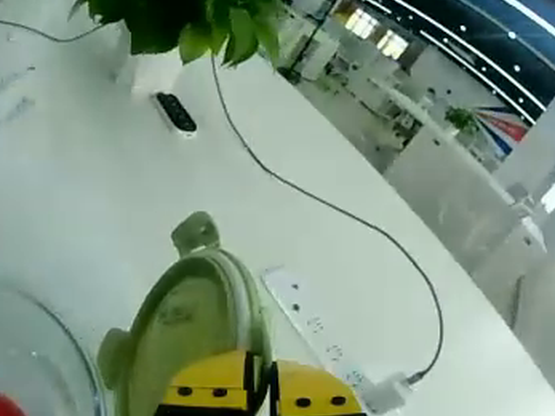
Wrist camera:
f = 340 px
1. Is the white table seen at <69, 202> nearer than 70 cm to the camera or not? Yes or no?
Yes.
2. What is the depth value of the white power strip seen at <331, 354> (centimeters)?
Looks like 37.7 cm.
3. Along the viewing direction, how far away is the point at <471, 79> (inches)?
Estimated at 176.5 in.
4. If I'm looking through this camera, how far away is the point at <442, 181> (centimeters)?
Roughly 254.1 cm.
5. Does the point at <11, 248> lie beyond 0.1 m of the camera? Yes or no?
Yes.
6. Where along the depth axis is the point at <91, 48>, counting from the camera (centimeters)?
It's about 59.7 cm away.
